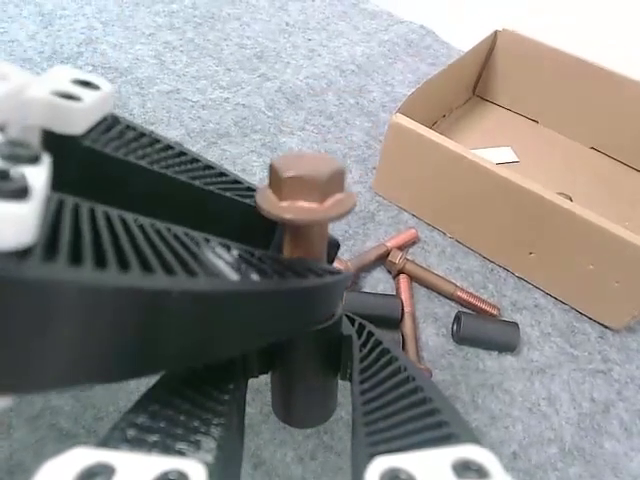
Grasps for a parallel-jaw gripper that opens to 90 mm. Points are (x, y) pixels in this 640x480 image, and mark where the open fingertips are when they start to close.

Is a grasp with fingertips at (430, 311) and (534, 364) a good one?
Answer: Yes

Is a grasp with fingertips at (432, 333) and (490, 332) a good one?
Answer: No

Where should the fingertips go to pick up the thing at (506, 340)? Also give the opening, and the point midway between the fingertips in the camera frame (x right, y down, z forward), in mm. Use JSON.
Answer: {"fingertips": [[480, 309], [484, 367]], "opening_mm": 38, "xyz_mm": [90, 57, 267]}

